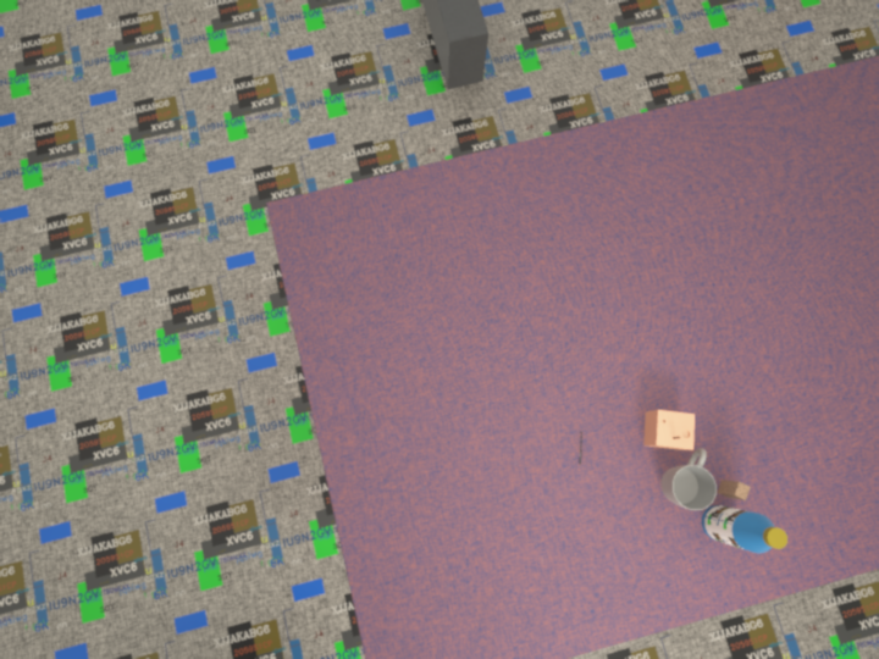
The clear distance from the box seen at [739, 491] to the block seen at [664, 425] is 0.091 metres.
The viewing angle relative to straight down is 11°.
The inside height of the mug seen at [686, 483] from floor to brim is 0.062 metres.
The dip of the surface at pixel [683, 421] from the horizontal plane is 0°.
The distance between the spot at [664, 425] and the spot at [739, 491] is 0.164 metres.
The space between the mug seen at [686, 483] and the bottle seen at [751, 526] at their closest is 0.025 metres.
